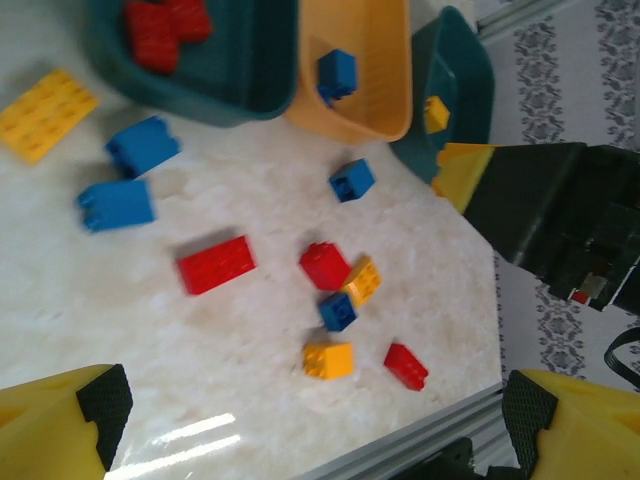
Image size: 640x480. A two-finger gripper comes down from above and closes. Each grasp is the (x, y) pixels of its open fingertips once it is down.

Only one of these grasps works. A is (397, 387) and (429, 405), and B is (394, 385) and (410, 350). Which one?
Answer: B

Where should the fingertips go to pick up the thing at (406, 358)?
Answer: [[396, 396], [411, 342]]

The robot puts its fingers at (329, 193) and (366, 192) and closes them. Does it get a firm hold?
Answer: Yes

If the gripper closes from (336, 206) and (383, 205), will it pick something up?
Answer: No

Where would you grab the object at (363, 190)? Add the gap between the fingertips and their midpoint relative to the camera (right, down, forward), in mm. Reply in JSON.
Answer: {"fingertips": [[320, 174], [369, 197]], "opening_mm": 80, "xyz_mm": [38, -65, 454]}

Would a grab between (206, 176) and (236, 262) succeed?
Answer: No

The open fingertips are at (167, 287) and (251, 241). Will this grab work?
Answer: Yes

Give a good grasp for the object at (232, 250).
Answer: [[203, 235], [223, 292]]

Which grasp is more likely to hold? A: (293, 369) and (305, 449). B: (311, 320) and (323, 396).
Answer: B

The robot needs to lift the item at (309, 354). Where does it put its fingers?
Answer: [[321, 331], [322, 383]]

